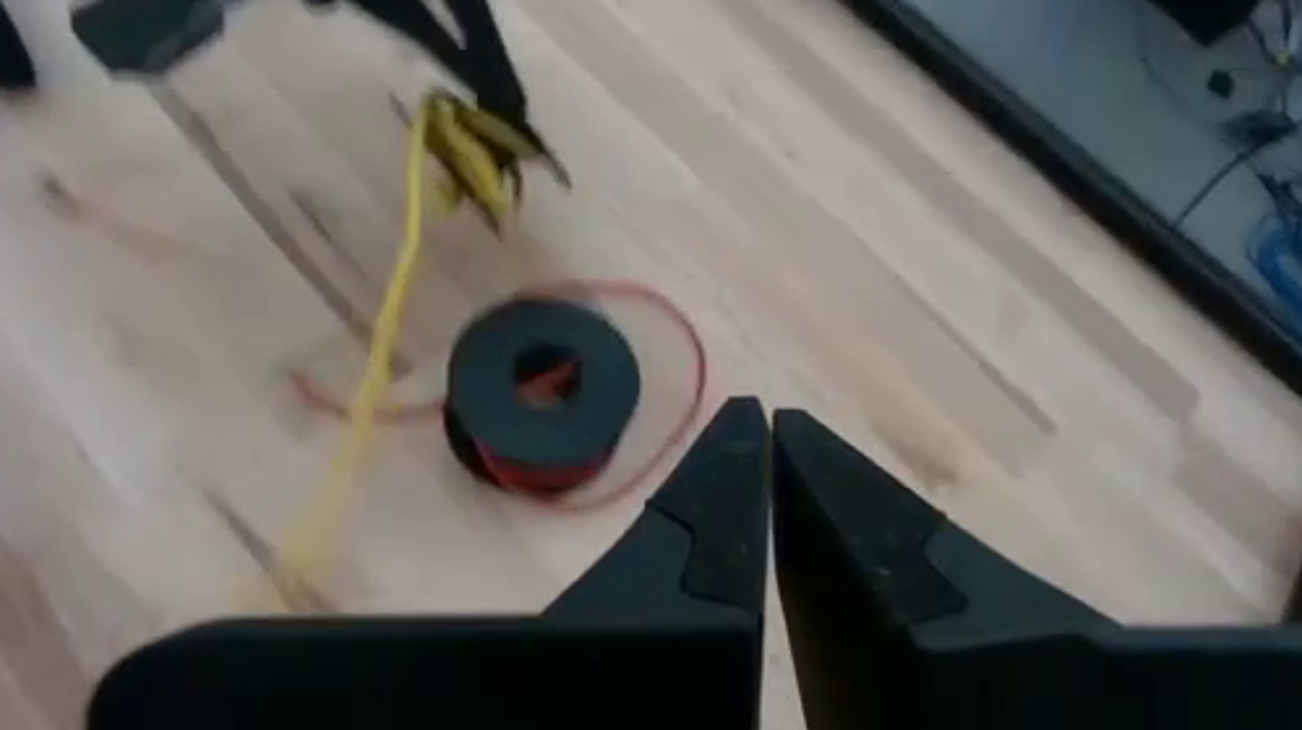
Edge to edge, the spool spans 6.4 centimetres.
